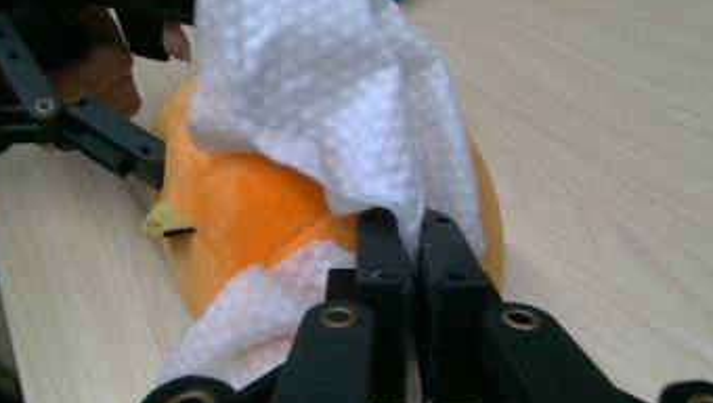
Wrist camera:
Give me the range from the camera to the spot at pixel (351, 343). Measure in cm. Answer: Somewhere near 6.2 centimetres.
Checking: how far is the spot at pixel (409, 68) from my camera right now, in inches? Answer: 4.9 inches, roughly.
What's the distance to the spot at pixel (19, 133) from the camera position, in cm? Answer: 14.9 centimetres from the camera.
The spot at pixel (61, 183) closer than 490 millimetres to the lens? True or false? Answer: True
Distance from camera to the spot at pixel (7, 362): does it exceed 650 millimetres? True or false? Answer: False
